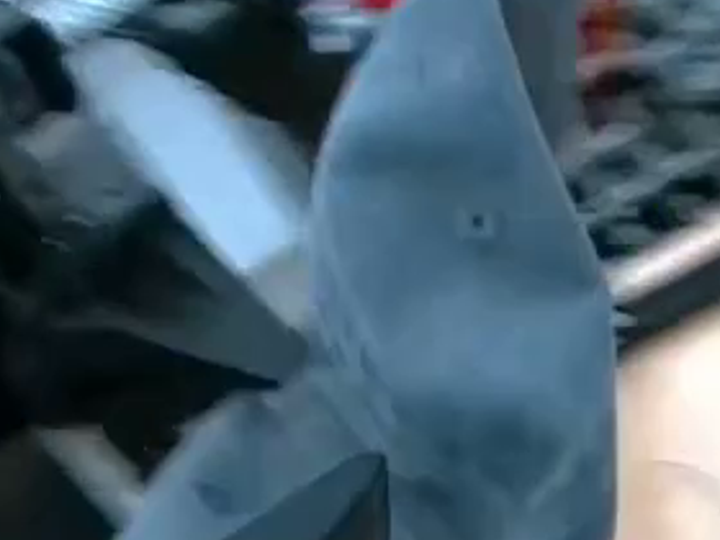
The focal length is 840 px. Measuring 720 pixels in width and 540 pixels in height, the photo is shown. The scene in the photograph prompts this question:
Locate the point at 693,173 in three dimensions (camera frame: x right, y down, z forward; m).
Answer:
(0.980, -0.286, 2.368)

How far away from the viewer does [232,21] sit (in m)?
0.516

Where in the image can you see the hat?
[474,315]

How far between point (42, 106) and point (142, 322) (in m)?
0.068

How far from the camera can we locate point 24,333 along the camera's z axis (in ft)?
0.822

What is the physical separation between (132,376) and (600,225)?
7.548 feet

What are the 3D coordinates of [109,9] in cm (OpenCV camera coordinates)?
(-12.9, -13.6, 47.1)

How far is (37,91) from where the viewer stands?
25.3 cm

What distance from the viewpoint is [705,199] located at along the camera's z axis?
237.7 cm

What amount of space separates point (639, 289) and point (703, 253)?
2.76 inches

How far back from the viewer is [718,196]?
237.1 cm

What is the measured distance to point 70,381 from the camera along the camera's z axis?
0.855 feet

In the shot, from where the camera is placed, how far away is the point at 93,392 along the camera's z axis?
0.872ft

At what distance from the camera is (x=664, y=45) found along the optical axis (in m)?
2.254

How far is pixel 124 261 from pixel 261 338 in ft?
0.168
